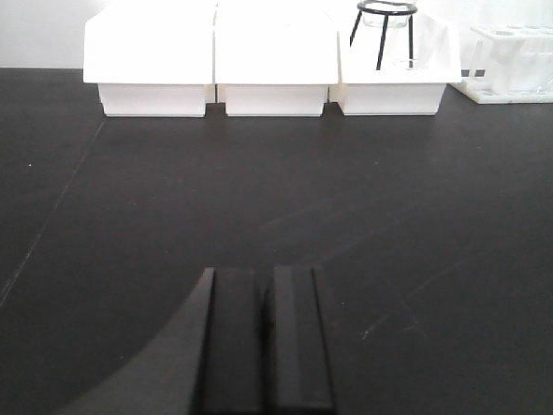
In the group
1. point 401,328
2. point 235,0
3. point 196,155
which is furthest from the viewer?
point 235,0

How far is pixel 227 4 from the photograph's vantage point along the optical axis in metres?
0.685

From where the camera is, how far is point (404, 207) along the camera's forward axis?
0.439 metres

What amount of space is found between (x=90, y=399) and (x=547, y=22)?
37.10 inches

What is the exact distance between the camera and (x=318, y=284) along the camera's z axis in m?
0.103

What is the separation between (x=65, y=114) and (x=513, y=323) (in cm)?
54.6

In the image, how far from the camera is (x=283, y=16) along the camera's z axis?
0.631 metres

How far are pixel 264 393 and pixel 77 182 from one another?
1.403ft

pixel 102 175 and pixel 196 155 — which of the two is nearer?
pixel 102 175

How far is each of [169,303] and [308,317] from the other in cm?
24.8

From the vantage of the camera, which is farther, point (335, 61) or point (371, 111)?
point (371, 111)

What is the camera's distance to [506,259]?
382 millimetres

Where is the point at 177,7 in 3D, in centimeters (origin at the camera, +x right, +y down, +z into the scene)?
(-13.5, -27.1, 61.4)

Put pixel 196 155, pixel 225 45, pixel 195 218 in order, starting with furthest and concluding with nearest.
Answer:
pixel 225 45 > pixel 196 155 > pixel 195 218

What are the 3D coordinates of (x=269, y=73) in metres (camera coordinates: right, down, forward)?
(-0.009, -0.167, 0.569)

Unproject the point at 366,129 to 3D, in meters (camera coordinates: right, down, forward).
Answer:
(0.115, -0.099, 0.589)

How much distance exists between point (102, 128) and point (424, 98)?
41.8cm

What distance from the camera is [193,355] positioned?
0.078 meters

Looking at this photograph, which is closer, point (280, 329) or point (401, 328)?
point (280, 329)

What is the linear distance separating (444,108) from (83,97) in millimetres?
514

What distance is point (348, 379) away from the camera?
7.9cm

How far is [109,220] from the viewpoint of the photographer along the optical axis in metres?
0.401

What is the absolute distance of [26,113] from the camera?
1.931ft
